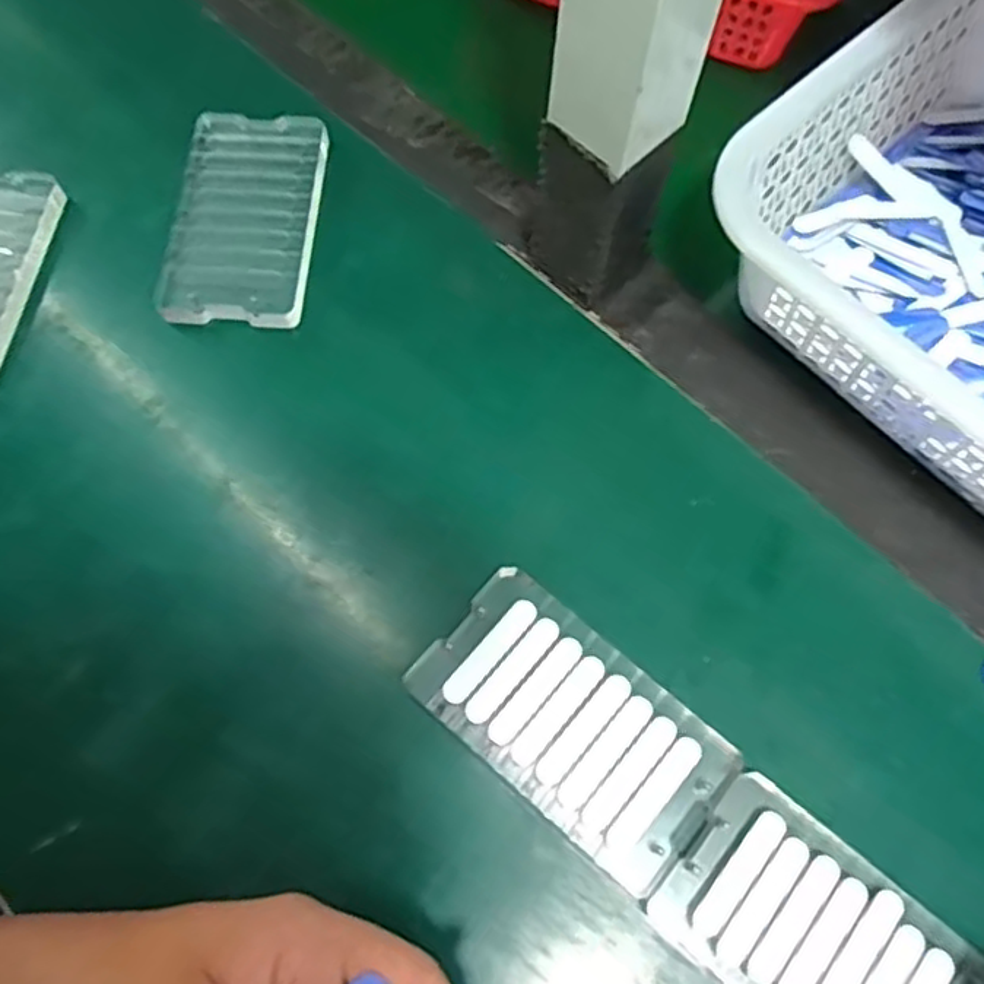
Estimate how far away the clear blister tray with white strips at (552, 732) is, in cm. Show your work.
Opposite edges: (460, 622), (697, 831)
Real span ≈ 12.6 cm
Span in the image = √((697 - 460)² + (831 - 622)²) = 316 px
Focal length ≈ 840 px
Depth = focal length × real span / span in the image = 840 × 12.6 / 316 = 33.5 cm
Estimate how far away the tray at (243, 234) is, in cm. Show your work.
Opposite edges: (240, 114), (205, 326)
Real span ≈ 10.8 cm
Span in the image = √((240 - 205)² + (326 - 114)²) = 215 px
Depth = focal length × real span / span in the image = 840 × 10.8 / 215 = 42.2 cm
